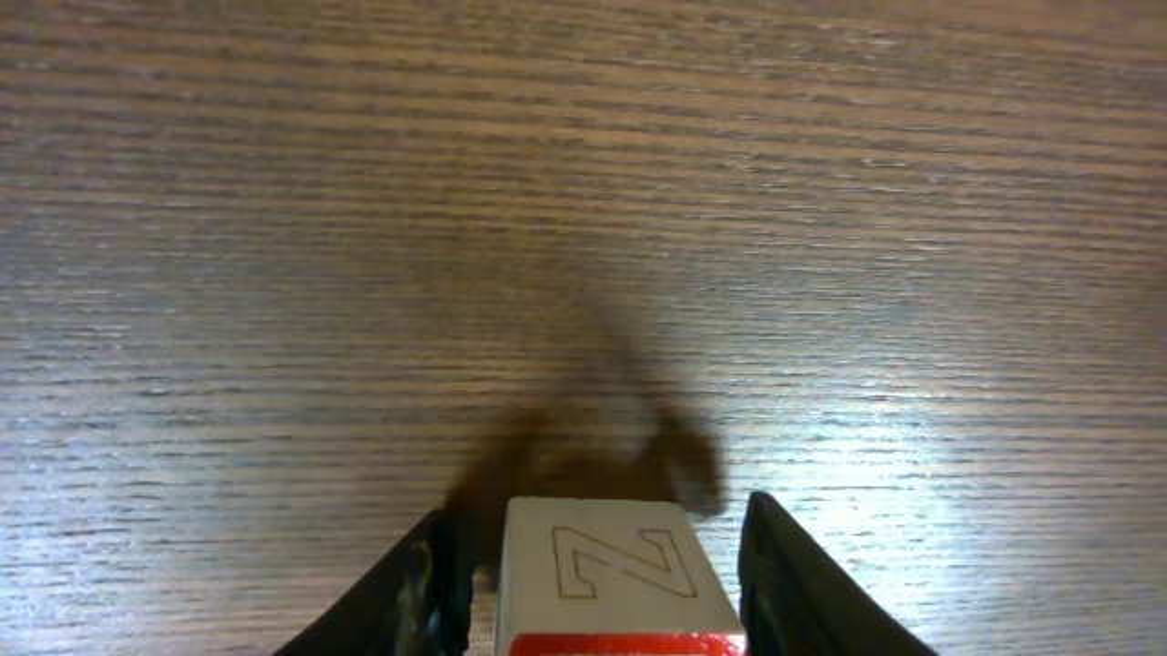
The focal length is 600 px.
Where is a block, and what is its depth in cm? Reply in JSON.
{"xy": [609, 585], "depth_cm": 7.7}
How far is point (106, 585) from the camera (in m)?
0.093
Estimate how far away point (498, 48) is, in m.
0.080
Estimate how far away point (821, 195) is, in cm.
9.1
